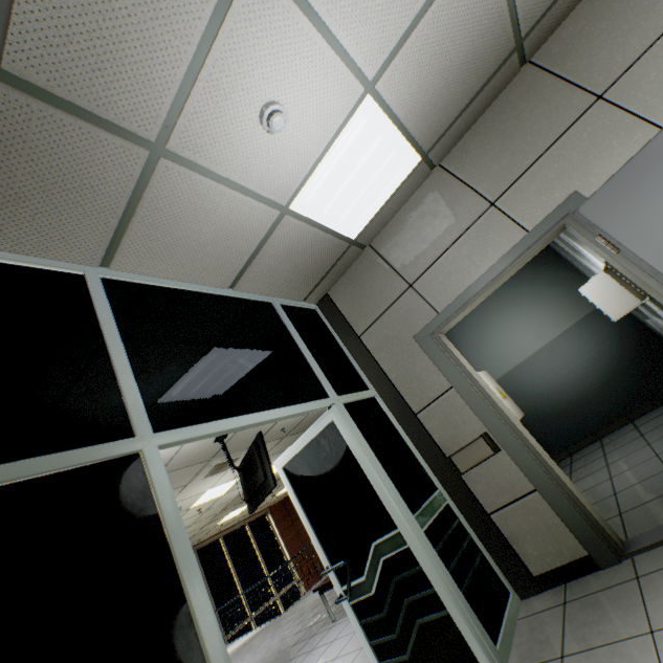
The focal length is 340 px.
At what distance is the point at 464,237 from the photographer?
120 inches

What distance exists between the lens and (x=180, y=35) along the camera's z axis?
5.05 feet

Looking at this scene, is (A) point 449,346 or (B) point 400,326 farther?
(B) point 400,326

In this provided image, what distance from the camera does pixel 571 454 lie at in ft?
18.1

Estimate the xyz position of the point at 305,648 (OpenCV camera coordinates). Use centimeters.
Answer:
(-39, 477, 503)

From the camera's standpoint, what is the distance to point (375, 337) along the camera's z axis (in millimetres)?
3562

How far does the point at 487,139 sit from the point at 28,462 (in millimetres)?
3772

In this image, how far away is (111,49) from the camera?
1.46 m

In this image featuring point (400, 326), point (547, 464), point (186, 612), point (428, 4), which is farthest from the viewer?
point (400, 326)

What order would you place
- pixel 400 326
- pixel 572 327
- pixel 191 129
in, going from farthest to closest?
pixel 572 327 > pixel 400 326 > pixel 191 129

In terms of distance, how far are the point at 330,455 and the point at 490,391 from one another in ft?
5.02

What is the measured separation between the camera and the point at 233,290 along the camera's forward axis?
3055mm

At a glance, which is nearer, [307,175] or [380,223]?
[307,175]

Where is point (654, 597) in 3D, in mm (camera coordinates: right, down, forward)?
(1819, 1499, 1875)

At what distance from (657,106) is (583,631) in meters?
3.45

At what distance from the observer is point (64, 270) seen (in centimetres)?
204

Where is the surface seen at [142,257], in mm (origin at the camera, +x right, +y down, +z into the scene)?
(-1293, -510, 2311)

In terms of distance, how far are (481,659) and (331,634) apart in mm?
3802

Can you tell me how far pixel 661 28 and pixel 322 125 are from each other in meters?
2.47

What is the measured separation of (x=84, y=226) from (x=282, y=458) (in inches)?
95.2

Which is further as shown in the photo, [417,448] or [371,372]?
[371,372]

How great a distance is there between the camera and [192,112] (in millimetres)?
1800

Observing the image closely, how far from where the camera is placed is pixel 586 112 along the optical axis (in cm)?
256
